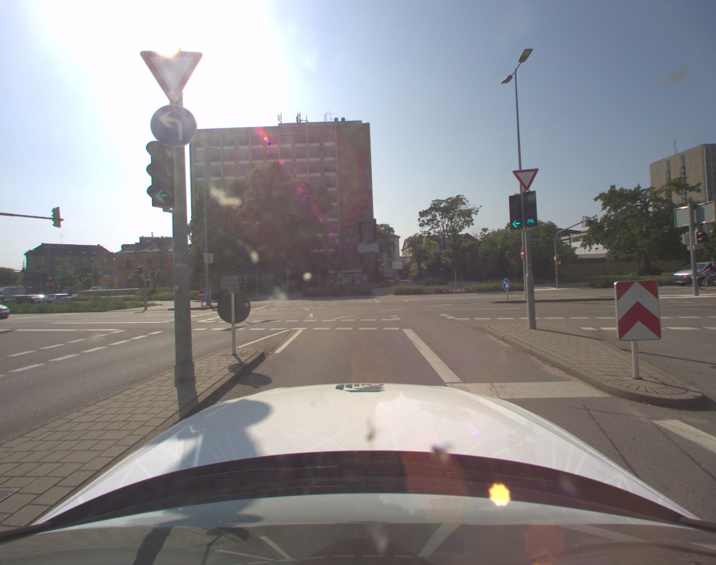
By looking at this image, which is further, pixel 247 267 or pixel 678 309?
pixel 247 267

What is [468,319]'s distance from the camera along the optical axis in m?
9.47

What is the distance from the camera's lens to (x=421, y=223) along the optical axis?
5804cm

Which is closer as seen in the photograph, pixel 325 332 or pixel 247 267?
pixel 325 332

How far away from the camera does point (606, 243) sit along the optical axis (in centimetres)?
3798

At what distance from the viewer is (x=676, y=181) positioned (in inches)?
1354

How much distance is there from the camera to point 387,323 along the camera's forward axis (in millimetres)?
9349

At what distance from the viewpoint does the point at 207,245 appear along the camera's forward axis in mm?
43238

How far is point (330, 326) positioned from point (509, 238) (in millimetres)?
31468

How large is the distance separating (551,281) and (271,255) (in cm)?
3549

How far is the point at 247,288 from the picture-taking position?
5512cm

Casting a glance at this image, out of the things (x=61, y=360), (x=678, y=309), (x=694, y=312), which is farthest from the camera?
(x=678, y=309)

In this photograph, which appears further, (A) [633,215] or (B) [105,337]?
(A) [633,215]

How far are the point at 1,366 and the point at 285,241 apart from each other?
1458 inches

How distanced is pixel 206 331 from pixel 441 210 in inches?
2210

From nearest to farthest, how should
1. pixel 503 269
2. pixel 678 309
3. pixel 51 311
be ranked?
pixel 678 309
pixel 51 311
pixel 503 269

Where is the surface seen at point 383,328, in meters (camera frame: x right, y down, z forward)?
(0.71, 1.28, 8.48)

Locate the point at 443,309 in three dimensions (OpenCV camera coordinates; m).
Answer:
(3.74, 1.13, 12.99)

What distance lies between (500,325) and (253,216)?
40.3 metres

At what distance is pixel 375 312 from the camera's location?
1269 centimetres

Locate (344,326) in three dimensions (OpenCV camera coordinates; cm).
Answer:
(-42, 132, 913)

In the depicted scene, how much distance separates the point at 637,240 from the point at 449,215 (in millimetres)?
26506

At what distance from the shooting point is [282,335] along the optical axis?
799 cm
